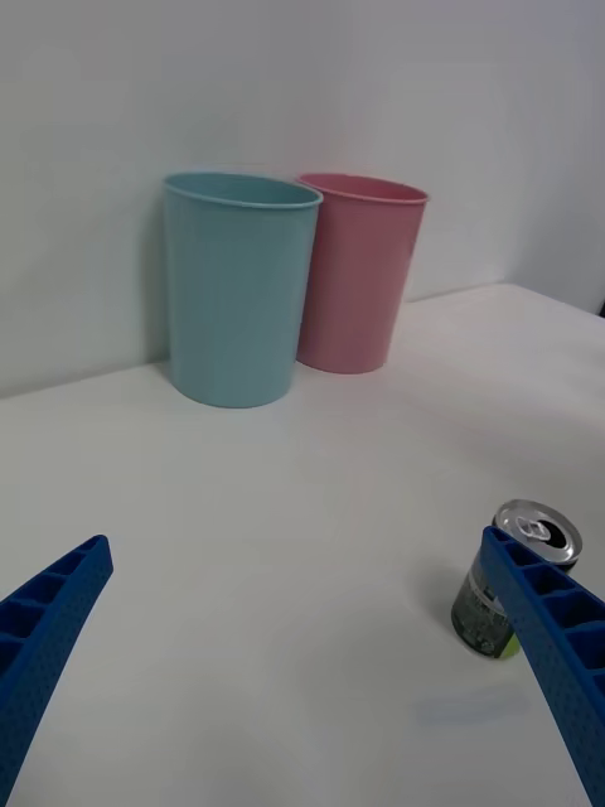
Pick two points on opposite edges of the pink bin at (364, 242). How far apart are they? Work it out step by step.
Real size ≈ 26.8 cm
Edges: (361, 373), (364, 177)
Size in pixels = √((364 - 361)² + (373 - 177)²) = 196 px
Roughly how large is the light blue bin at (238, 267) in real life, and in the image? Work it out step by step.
Real size ≈ 26.8 cm
Edges: (243, 175), (243, 406)
Size in pixels = 406 - 175 = 231 px
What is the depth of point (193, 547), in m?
0.394
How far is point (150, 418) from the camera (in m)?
0.531
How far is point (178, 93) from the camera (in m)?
0.502
